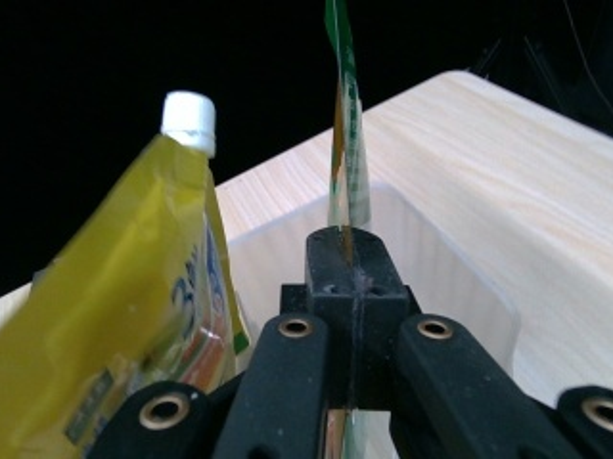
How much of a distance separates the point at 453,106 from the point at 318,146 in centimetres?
15.1

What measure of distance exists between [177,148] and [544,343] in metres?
0.249

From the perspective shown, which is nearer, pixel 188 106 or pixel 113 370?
pixel 113 370

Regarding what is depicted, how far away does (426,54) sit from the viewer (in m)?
1.090

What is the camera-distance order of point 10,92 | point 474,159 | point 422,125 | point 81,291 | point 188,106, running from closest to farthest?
point 81,291, point 188,106, point 474,159, point 422,125, point 10,92

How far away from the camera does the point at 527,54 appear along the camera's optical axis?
3.947 ft

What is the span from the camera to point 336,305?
7.8 centimetres

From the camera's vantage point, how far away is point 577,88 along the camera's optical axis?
1186mm

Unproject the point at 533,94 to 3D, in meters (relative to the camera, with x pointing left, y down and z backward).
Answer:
(-0.669, -0.399, -1.235)

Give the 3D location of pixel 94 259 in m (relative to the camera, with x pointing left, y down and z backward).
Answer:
(0.053, 0.007, -0.103)

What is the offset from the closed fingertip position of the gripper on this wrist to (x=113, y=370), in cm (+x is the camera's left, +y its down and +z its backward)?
(6.0, 3.2, -0.1)

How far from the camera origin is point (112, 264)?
10.8 cm

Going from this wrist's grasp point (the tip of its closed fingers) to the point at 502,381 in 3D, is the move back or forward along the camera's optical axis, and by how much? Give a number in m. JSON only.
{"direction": "back", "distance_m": 0.055}

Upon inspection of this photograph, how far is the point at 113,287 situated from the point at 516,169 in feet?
1.169

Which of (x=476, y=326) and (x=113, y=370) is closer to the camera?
(x=113, y=370)

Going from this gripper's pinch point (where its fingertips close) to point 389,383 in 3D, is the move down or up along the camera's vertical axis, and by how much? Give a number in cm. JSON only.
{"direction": "down", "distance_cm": 2.3}

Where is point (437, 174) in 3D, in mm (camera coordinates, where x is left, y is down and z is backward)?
(-121, -50, -386)

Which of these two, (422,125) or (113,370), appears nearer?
(113,370)

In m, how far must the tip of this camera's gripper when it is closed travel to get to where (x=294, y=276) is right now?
0.181

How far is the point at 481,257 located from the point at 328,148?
20.3 centimetres

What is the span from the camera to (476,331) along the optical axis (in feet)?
0.747

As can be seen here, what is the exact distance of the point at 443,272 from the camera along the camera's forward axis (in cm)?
23.8

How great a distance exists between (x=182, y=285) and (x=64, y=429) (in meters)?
0.056

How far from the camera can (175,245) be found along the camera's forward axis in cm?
13.7

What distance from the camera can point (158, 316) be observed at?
130 millimetres

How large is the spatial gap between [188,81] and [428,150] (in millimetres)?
542

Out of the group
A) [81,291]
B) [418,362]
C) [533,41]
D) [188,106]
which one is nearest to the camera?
[418,362]
